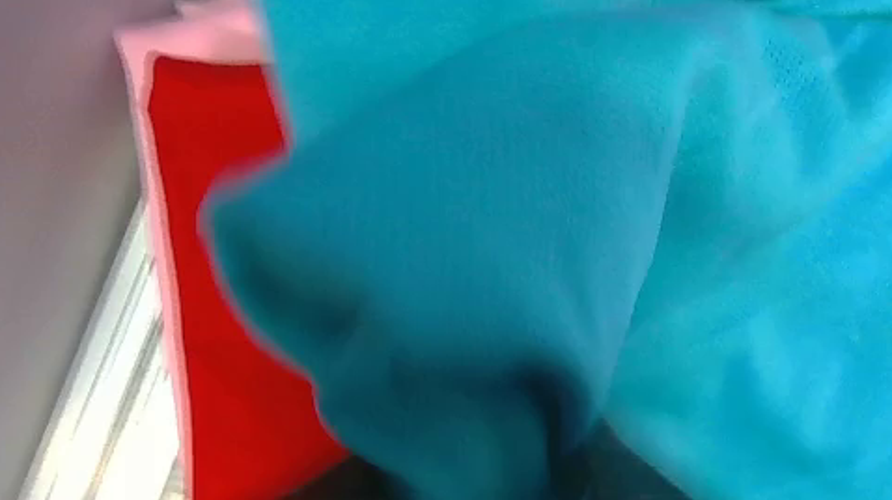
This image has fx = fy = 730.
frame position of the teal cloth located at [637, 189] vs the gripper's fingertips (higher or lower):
Higher.
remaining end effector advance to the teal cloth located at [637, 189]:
60 mm.
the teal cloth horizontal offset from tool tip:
Right 30 mm.
